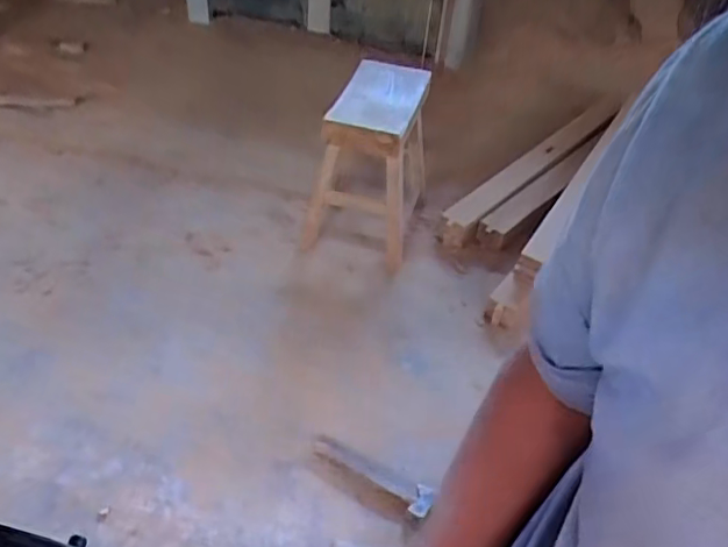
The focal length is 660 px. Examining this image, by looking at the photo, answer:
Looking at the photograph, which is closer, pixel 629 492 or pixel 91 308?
pixel 629 492

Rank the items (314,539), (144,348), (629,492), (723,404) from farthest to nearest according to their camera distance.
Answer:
(144,348) > (314,539) > (629,492) > (723,404)

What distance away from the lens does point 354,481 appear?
59.66 inches

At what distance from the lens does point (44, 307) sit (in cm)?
181.5

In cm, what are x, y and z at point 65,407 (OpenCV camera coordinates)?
(-71.9, 32.4, 157.9)

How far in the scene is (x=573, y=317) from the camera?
1.026 ft

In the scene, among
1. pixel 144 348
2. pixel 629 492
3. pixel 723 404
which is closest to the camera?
pixel 723 404

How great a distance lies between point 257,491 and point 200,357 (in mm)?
413

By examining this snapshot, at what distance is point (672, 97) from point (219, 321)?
1628 millimetres

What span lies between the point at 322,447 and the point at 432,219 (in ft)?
2.55

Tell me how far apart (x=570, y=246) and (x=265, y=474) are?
135.5 centimetres

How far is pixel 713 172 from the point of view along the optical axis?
0.730 ft

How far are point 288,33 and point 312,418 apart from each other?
1340mm

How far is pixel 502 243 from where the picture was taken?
74.16 inches

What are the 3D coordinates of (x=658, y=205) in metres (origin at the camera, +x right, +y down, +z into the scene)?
(0.108, -0.025, 0.240)

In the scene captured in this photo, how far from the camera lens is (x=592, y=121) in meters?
2.09

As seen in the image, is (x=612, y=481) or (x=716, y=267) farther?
(x=612, y=481)

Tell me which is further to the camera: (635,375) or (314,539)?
(314,539)

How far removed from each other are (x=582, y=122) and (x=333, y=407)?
1.17m

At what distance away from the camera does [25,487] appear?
1350mm

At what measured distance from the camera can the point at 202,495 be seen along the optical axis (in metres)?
1.47

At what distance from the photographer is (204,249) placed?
190.4 centimetres

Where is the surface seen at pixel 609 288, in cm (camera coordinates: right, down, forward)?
(9.7, 0.6, 25.8)
